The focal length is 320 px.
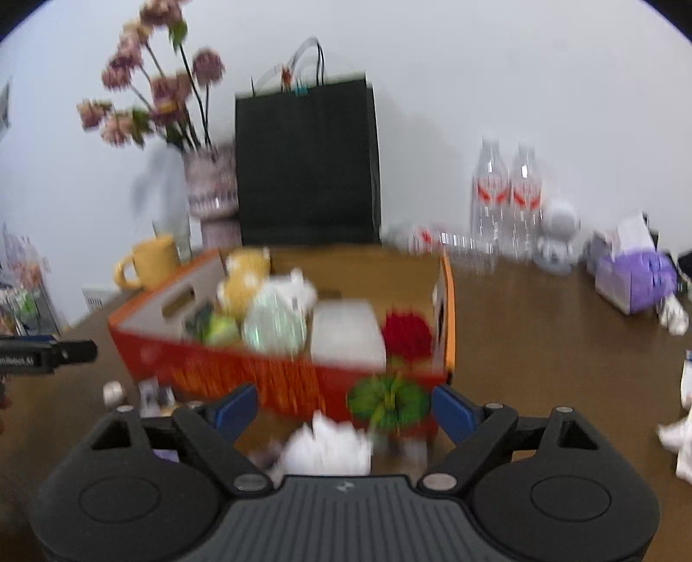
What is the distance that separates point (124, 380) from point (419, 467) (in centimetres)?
32.0

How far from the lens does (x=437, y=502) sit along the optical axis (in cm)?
5.0

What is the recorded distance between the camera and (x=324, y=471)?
0.178 meters

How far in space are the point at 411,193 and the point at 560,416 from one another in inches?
22.68

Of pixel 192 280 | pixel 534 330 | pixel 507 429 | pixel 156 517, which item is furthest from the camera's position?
pixel 192 280

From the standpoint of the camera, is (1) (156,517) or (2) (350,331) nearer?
(1) (156,517)

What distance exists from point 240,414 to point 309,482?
0.065 meters

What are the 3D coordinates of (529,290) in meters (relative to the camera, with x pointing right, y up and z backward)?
(0.281, 0.033, -0.438)

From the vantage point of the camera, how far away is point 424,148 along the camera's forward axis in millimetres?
537

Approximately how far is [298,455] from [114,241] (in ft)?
3.390

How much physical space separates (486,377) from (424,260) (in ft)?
0.543

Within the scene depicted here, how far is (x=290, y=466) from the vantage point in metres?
0.184

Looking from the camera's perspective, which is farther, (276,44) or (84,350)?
(276,44)

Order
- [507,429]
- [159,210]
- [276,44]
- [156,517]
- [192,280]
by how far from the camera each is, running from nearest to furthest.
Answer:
1. [156,517]
2. [507,429]
3. [192,280]
4. [276,44]
5. [159,210]

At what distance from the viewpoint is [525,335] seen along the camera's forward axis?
0.337 metres

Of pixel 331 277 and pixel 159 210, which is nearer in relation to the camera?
pixel 331 277

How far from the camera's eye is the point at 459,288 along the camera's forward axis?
0.456m

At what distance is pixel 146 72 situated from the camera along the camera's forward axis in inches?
21.47

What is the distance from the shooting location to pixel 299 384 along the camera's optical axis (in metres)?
0.222

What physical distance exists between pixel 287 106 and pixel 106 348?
477 millimetres

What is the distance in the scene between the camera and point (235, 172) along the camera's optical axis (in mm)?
574

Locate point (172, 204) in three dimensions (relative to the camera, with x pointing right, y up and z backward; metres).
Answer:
(-0.460, 0.284, -0.729)

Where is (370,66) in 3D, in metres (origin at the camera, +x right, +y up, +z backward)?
(0.045, 0.463, -0.478)
